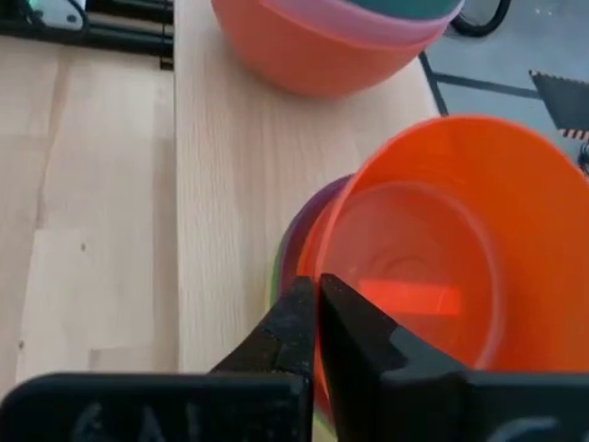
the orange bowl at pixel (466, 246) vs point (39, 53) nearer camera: The orange bowl at pixel (466, 246).
